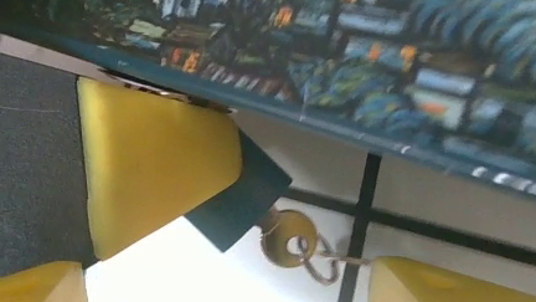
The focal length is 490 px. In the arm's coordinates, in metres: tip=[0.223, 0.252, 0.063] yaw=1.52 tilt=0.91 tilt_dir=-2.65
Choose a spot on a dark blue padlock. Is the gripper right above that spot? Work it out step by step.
Dark blue padlock: pixel (238, 208)
Spot straight below the gripper: (330, 272)
Gap right in the image ≈ -0.007 m
Gap up in the image ≈ 0.016 m
Image right, in the arm's axes = (cos(yaw), sin(yaw)) = (cos(1.52), sin(1.52)) = (0.051, 0.999)
Image up, in the arm's axes = (-sin(yaw), cos(yaw)) = (-0.999, 0.051)
Move = gap right × image right + gap up × image up = -0.007 × (0.051, 0.999) + 0.016 × (-0.999, 0.051) = (-0.016, -0.006) m
Target = tip + move = (0.223, 0.252) + (-0.016, -0.006) = (0.207, 0.246) m
Length of the move = √((-0.016)² + (-0.006)²) = 0.017 m
Lined up (within 0.02 m)? 0.017 < 0.02, so yes
